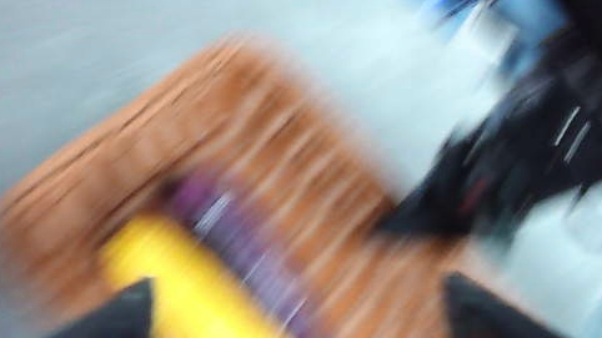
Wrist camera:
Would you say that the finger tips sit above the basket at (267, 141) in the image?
no
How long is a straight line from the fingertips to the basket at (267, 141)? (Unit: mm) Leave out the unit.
375
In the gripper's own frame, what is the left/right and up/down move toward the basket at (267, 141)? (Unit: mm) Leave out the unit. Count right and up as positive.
[-29, -72]
